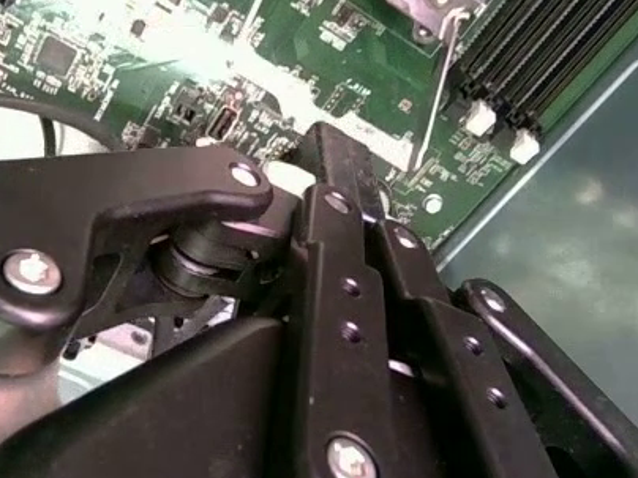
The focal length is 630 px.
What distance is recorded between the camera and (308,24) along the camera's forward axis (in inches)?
8.04

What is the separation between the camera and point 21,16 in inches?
7.67

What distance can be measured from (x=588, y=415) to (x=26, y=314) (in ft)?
0.293

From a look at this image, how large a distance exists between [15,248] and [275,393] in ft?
0.119

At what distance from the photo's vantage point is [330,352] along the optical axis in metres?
0.081

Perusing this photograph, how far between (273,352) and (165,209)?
1.16 inches

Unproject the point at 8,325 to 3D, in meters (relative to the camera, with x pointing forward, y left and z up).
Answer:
(0.065, 0.033, -0.009)

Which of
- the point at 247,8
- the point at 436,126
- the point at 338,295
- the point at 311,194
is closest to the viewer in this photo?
the point at 338,295

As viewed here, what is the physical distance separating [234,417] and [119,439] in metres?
0.015

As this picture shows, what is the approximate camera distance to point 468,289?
128mm

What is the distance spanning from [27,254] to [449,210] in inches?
7.84

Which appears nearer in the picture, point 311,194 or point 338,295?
point 338,295

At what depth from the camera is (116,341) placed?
6.85 inches

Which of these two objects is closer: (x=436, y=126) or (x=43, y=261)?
(x=43, y=261)

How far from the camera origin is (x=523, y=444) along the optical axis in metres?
0.084

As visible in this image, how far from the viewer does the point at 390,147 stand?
0.232 m

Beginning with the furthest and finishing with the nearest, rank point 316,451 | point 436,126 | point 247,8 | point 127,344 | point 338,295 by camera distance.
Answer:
1. point 436,126
2. point 247,8
3. point 127,344
4. point 338,295
5. point 316,451

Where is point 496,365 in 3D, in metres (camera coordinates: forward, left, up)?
(0.099, -0.027, -0.019)

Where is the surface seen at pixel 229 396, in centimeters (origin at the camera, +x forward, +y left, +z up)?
(7.6, 1.1, -1.9)

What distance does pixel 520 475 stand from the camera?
0.255 feet

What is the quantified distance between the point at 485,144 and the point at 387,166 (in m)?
0.037

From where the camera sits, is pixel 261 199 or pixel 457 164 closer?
pixel 261 199

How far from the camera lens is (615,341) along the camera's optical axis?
17.5 centimetres
